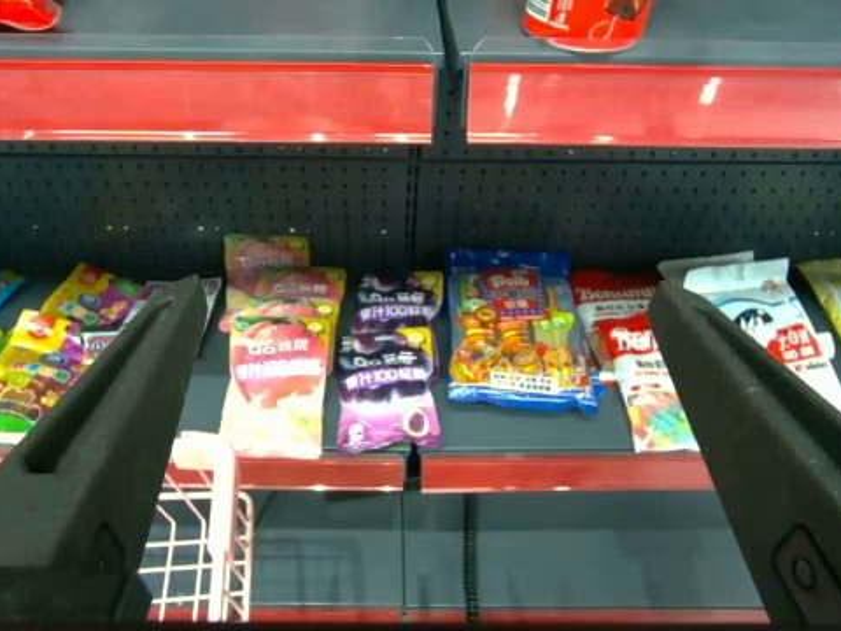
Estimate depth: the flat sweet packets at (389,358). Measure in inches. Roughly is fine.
26 in
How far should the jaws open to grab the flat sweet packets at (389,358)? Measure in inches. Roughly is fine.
4 in
